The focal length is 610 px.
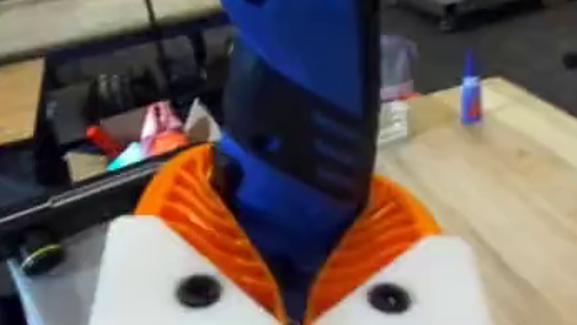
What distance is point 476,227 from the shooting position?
2.361 ft

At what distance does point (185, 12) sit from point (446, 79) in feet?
4.87

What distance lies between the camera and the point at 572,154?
0.83 meters

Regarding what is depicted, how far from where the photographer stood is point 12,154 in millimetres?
1371

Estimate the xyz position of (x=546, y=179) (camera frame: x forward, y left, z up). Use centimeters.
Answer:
(78.6, -32.8, -2.1)

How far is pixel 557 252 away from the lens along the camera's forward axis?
665 mm

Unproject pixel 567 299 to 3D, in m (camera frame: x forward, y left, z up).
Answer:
(0.607, -0.272, -0.133)

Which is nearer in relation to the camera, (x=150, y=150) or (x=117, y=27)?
(x=150, y=150)

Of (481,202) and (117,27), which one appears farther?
(117,27)

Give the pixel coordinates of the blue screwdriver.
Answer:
(299, 120)

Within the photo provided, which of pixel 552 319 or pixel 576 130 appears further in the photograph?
pixel 576 130

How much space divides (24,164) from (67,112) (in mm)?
1031

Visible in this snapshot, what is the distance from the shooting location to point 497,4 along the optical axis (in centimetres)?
377.1

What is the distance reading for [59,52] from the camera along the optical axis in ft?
6.74

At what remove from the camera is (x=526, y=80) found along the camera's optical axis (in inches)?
116.49

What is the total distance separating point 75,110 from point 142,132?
4.285ft

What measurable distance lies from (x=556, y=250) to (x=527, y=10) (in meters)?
3.58

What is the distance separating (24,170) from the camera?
4.559ft
